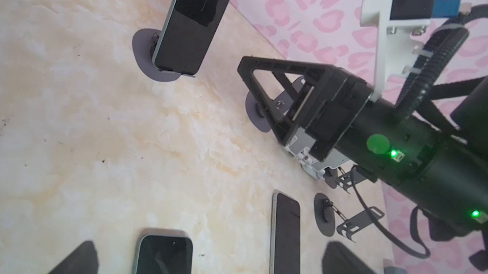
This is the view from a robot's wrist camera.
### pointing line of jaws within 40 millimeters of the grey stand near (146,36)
no

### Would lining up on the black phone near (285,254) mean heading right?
yes

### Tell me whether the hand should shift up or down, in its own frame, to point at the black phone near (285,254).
down

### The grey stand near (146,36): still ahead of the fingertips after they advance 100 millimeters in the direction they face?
yes

